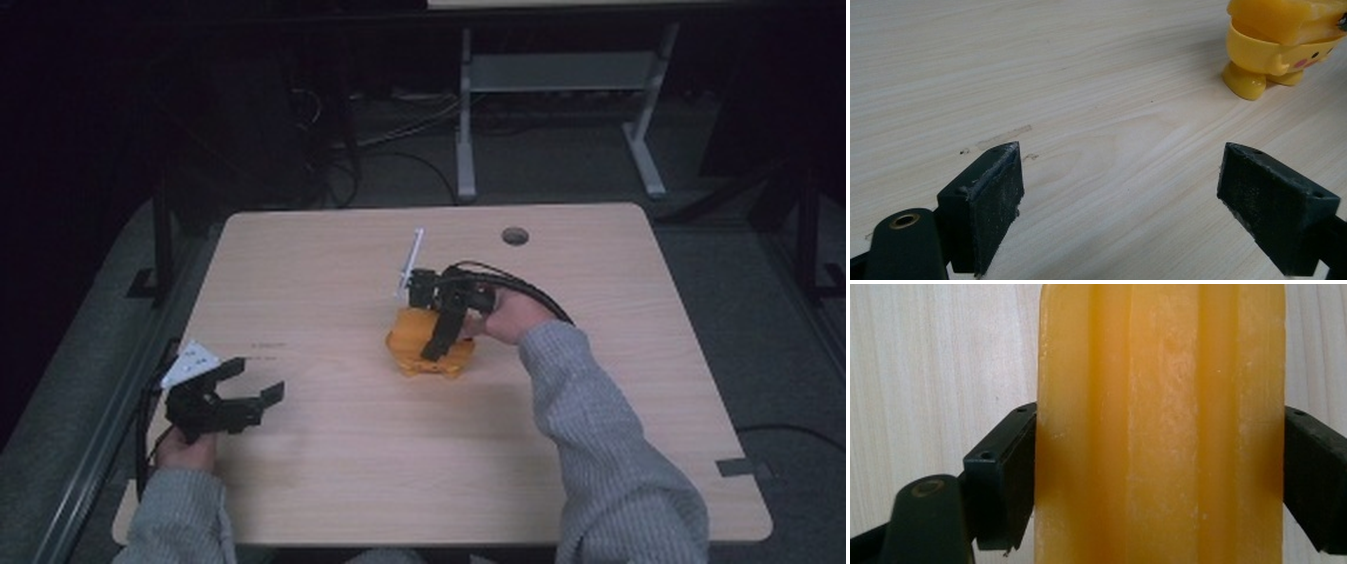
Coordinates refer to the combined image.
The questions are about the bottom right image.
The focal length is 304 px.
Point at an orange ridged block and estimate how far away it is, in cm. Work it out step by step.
Location: (1162, 411)
Edges: (1039, 409), (1283, 412)
Size in the image = √((1283 − 1039)² + (412 − 409)²) = 244 px
True size ≈ 6.4 cm
Depth = focal length × true size / size in the image = 304 × 6.4 / 244 = 8.0 cm
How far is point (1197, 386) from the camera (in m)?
0.08
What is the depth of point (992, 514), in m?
0.07
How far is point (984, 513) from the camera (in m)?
0.07
